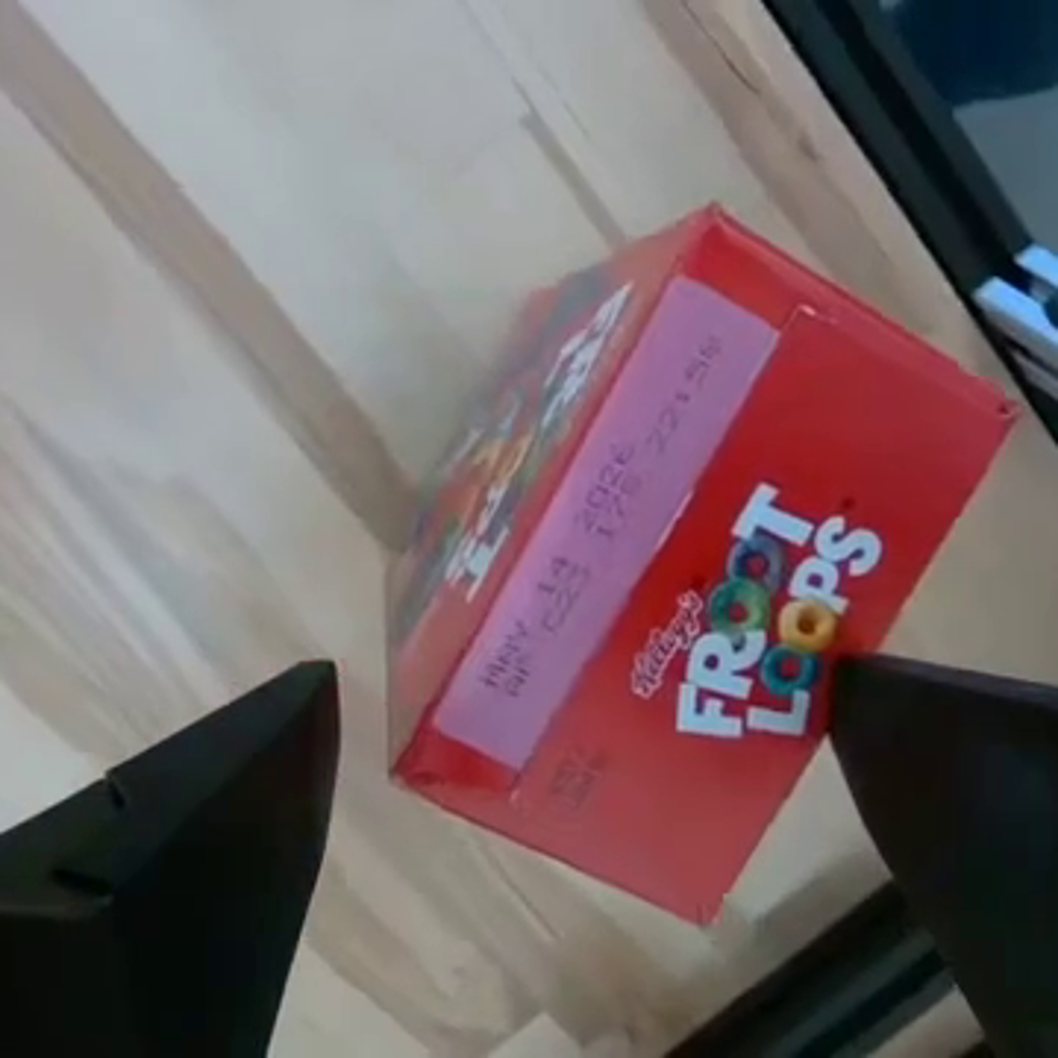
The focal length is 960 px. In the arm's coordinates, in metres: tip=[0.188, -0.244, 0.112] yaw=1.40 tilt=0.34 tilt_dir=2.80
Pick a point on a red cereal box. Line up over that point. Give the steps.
Red cereal box: at (695, 589)
Where the gripper would land: (584, 703)
Offset right in the image ≈ 0.010 m
Offset up in the image ≈ 0.013 m
Image right, in the arm's axes = (cos(yaw), sin(yaw)) = (cos(1.40), sin(1.40)) = (0.170, 0.985)
Image up, in the arm's axes = (-sin(yaw), cos(yaw)) = (-0.985, 0.170)
Move = offset right · image right + offset up · image up = 0.010 · (0.170, 0.985) + 0.013 · (-0.985, 0.170) = (-0.011, 0.012) m
New position = tip + move = (0.188, -0.244) + (-0.011, 0.012) = (0.177, -0.232) m
Length of the move = √((-0.011)² + 0.012²) = 0.016 m
Lined up before the move (within 0.02 m)? 0.016 < 0.02, so yes
